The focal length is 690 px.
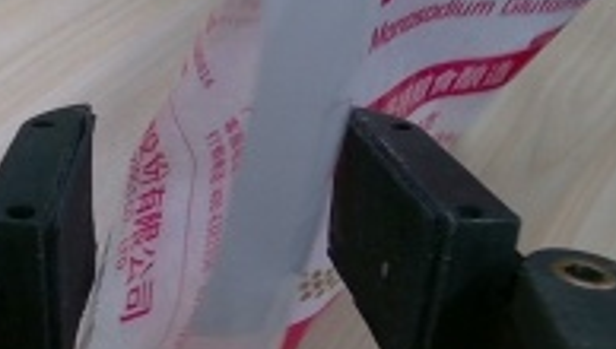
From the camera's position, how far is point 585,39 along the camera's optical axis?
0.339 meters

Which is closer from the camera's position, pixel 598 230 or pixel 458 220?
pixel 458 220

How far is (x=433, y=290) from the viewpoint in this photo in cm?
8.2

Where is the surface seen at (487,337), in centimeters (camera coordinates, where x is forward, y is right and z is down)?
(8.6, 2.0, 1.9)

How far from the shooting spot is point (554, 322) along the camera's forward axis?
0.071 meters

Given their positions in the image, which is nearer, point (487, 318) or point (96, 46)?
point (487, 318)

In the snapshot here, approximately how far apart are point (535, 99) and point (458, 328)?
0.760 feet

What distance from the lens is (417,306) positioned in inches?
3.30

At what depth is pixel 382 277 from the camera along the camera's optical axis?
9.4 centimetres

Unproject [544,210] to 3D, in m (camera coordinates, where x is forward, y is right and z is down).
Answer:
(0.258, 0.079, 0.013)

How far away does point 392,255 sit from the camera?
9.1cm

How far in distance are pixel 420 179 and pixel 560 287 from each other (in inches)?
0.78

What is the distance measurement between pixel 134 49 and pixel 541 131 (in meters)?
0.159

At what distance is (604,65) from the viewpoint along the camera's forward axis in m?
0.331

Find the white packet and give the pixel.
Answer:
(388,23)

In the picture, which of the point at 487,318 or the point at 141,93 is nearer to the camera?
the point at 487,318

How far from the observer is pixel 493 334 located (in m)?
0.086

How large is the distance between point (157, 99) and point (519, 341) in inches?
7.03
